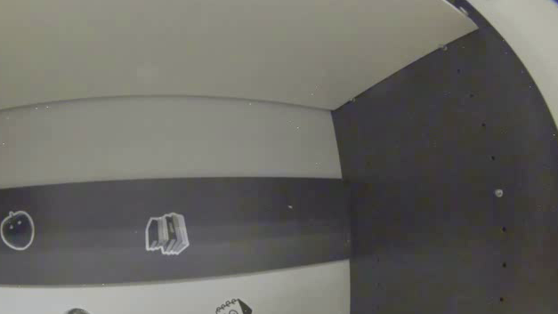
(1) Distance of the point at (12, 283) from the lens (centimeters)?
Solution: 16.9 cm.
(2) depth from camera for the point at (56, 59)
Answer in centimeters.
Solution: 19.7 cm.
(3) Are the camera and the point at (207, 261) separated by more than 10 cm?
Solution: Yes.
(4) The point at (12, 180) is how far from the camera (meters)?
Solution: 0.211 m.
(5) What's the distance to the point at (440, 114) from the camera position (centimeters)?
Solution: 25.7 cm.
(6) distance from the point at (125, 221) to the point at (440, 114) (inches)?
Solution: 13.6 in.
